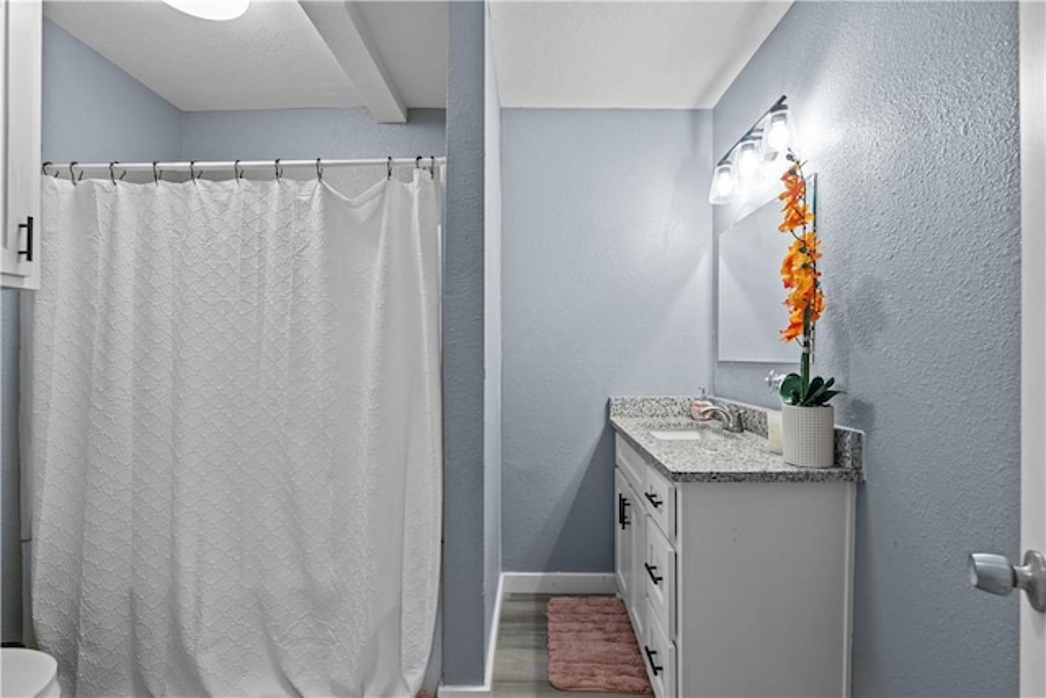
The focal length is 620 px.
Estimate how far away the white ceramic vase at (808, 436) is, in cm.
176.9
